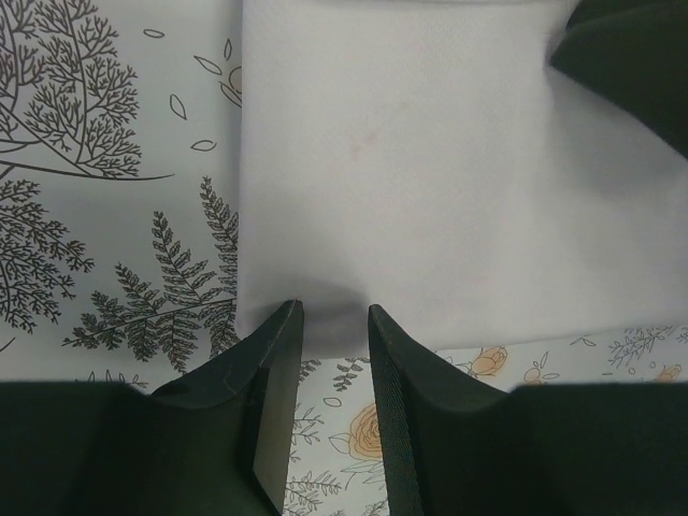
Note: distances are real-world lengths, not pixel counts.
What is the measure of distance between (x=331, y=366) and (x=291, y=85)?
106 mm

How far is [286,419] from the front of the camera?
0.351 feet

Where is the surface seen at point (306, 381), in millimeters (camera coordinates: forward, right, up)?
(170, -12, -48)

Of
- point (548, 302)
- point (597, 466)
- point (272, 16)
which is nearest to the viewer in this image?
point (597, 466)

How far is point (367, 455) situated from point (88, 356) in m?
0.130

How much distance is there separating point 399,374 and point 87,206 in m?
0.099

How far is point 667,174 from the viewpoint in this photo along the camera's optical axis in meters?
0.172

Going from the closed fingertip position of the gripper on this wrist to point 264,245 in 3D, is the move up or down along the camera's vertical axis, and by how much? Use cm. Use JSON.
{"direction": "up", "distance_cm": 2.3}

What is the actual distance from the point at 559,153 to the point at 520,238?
0.035 meters

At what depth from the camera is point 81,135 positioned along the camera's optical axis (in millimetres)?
112

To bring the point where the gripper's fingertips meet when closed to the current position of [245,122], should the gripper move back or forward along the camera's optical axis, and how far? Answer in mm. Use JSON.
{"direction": "back", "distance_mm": 28}

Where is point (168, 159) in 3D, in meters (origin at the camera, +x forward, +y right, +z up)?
(0.121, -0.048, 0.029)

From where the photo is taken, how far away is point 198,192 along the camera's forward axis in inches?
5.01

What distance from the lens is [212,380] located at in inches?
3.15

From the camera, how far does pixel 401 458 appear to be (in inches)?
2.59

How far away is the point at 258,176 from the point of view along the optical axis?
0.128 m

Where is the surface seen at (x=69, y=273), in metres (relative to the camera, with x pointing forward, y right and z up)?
(0.126, -0.080, -0.004)

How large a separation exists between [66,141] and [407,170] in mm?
101

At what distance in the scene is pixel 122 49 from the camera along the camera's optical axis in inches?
4.20

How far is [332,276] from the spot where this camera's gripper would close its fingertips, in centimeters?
1.3

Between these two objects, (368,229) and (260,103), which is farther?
(368,229)

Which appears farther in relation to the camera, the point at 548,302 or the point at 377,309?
the point at 548,302

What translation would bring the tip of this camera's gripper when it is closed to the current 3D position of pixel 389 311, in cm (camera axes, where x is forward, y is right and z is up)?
(1.5, 2.2, -0.1)

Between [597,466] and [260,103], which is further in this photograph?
[260,103]

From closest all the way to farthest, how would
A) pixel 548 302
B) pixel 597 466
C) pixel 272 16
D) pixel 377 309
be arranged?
pixel 597 466 → pixel 272 16 → pixel 377 309 → pixel 548 302

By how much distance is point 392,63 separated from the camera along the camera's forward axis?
125 mm

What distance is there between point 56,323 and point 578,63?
0.179 meters
